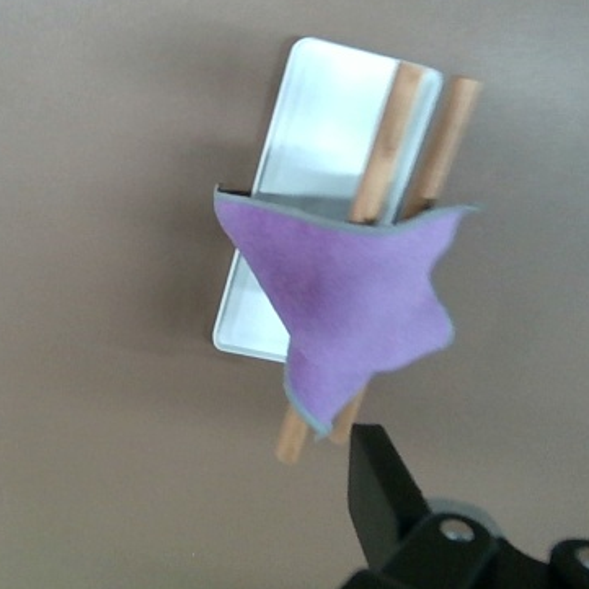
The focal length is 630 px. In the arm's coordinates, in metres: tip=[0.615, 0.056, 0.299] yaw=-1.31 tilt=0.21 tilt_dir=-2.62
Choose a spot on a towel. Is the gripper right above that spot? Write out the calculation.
Towel: pixel (356, 304)
Spot straight below the gripper: (167, 185)
Offset right in the image ~ 0.101 m
Offset up in the image ~ -0.036 m
Image right, in the arm's axes = (cos(yaw), sin(yaw)) = (cos(-1.31), sin(-1.31)) = (0.258, -0.966)
Image up, in the arm's axes = (-sin(yaw), cos(yaw)) = (0.966, 0.258)
Move = offset right * image right + offset up * image up = 0.101 * (0.258, -0.966) + (-0.036) * (0.966, 0.258) = (-0.009, -0.107) m
New position = tip + move = (0.615, 0.056) + (-0.009, -0.107) = (0.606, -0.051) m
Distance to move = sqrt((-0.009)**2 + (-0.107)**2) = 0.107 m
Lined up (within 0.02 m)? 0.107 >= 0.02, so no
